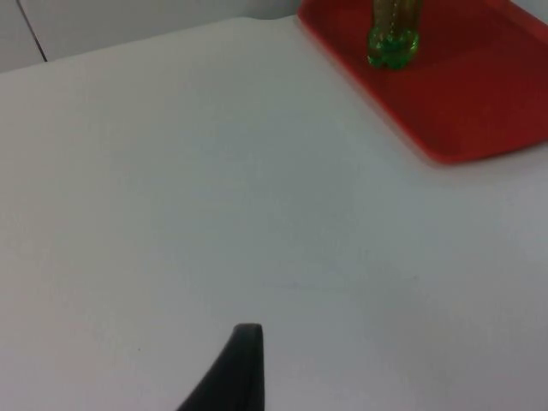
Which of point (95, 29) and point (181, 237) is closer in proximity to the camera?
point (181, 237)

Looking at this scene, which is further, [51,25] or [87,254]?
[51,25]

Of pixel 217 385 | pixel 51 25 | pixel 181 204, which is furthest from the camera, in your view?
pixel 51 25

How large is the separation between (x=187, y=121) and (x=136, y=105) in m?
0.07

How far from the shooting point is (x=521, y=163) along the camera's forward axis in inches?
21.03

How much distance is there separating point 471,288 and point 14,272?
40.5 cm

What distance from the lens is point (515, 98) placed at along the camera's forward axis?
0.59 metres

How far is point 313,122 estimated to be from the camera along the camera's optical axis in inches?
23.35

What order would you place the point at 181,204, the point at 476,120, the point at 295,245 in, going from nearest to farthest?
the point at 295,245
the point at 181,204
the point at 476,120

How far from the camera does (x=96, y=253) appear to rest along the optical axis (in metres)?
0.49

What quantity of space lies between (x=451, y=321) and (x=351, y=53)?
0.38 metres

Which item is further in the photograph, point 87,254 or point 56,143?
point 56,143

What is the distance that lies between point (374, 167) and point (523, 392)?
0.819 feet

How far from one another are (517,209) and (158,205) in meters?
0.35

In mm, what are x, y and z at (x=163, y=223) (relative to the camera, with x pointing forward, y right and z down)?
(511, -111, 8)

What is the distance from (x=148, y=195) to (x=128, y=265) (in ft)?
0.28

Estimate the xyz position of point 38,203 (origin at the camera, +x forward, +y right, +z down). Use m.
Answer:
(0.538, -0.243, -0.012)

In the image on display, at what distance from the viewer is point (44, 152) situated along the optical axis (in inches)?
23.06

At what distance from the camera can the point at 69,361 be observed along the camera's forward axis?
1.393 ft

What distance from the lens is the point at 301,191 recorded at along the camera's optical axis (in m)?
0.53

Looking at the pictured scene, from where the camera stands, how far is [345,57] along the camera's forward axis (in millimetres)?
653

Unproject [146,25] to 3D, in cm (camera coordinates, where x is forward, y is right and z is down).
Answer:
(70.9, -17.5, -25.4)

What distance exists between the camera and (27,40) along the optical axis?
67.2 cm
